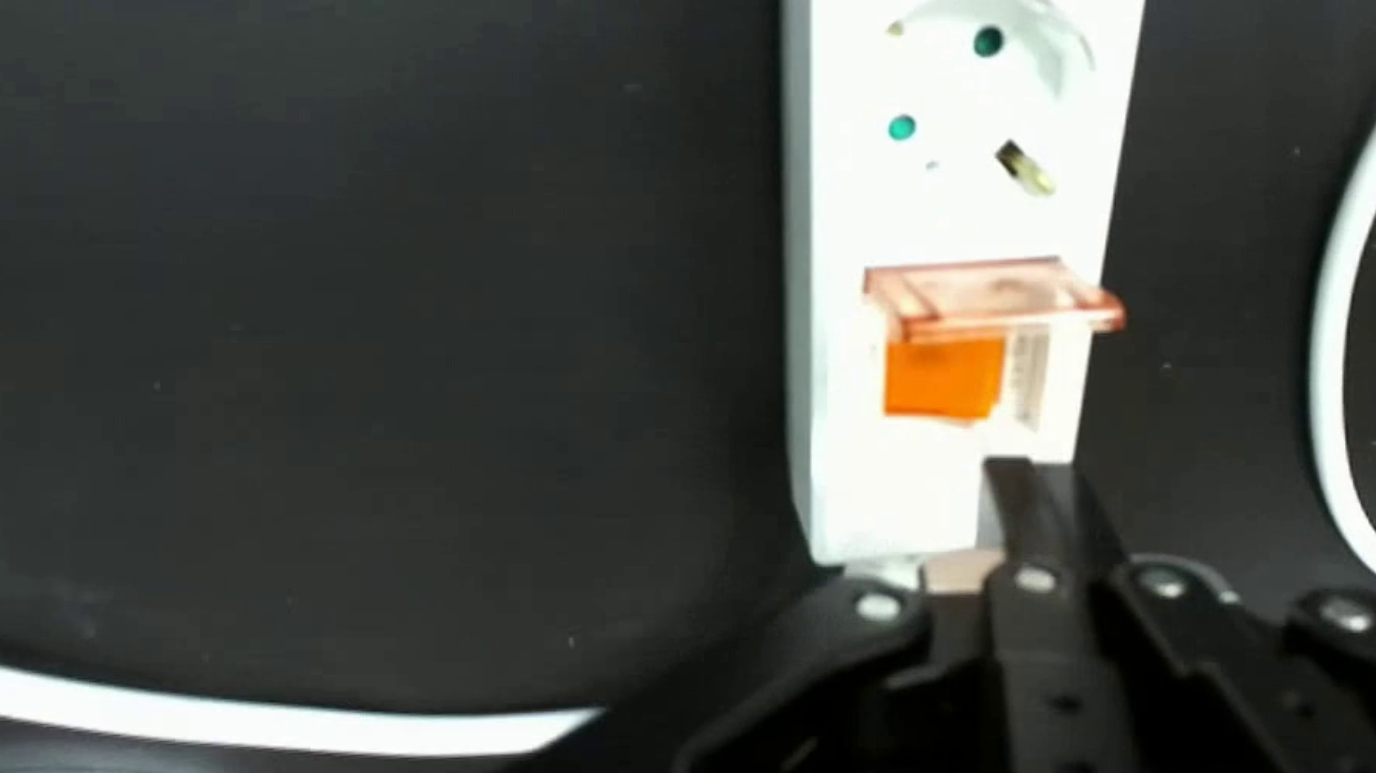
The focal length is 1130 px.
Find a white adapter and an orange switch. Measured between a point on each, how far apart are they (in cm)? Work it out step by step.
White adapter: pixel (1007, 117), depth ~ 17.7 cm
Orange switch: pixel (946, 375), depth ~ 18.7 cm
Difference across the image ~ 4.1 cm
Depth difference = 18.7 - 17.7 = 1.0 cm
Total distance = sqrt(difference across the image**2 + depth difference**2) = sqrt(4.1**2 + 1.0**2) = 4.2 cm
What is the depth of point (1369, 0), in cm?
20.9
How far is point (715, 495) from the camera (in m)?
0.245
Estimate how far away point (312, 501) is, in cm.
23.1
